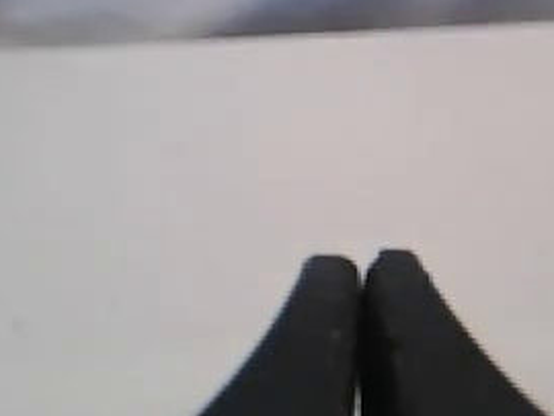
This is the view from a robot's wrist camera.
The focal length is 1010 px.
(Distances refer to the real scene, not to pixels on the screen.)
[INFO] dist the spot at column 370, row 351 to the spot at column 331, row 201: 16.8 inches
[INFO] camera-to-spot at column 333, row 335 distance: 3.8 inches
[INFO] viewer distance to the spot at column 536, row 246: 18.7 inches
